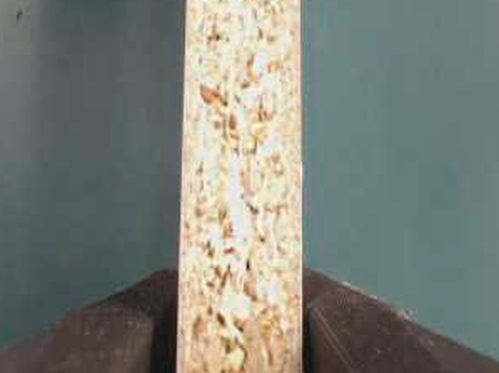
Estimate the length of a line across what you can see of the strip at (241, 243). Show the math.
True size ≈ 1.5 cm
Endpoints: (181, 243), (301, 243)
Size in the image = 301 - 181 = 120 px
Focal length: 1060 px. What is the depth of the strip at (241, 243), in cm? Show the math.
Distance = focal length · true size / size in the image = 1060 · 1.5 / 120 = 13.2 cm
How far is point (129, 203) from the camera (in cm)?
18.2
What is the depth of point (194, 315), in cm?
12.8
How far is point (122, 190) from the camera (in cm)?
18.3
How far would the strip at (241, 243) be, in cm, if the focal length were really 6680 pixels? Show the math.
Distance = focal length · true size / size in the image = 6680 · 1.5 / 120 = 83.5 cm
